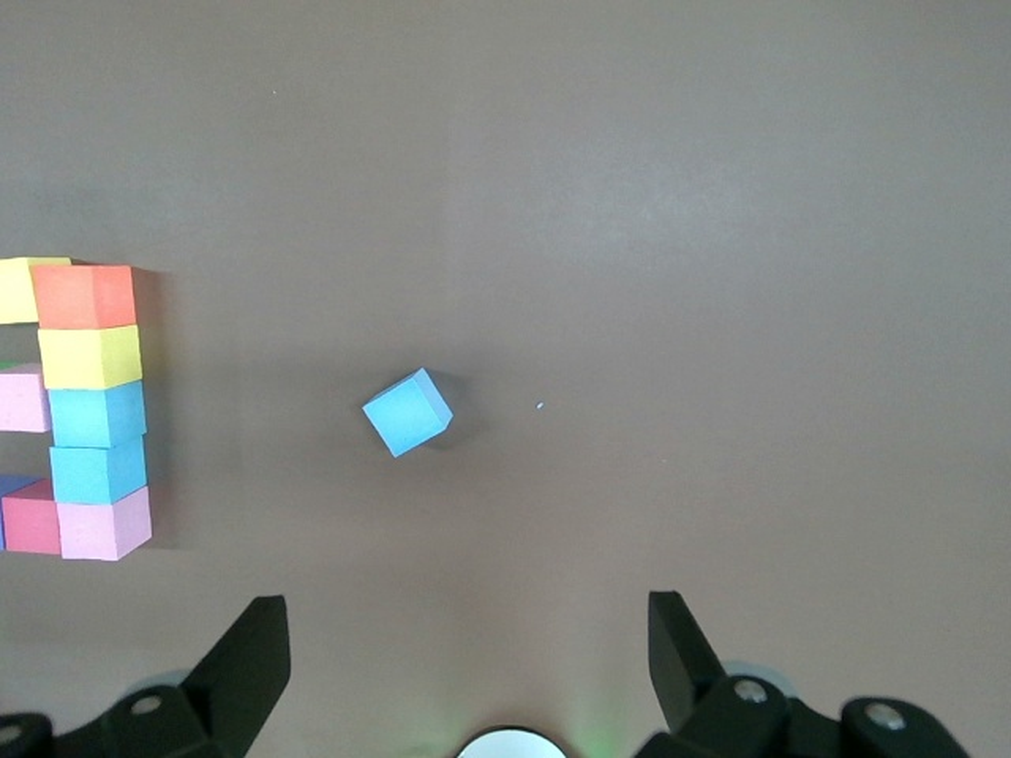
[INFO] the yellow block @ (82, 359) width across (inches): 2.2
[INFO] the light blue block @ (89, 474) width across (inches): 2.2
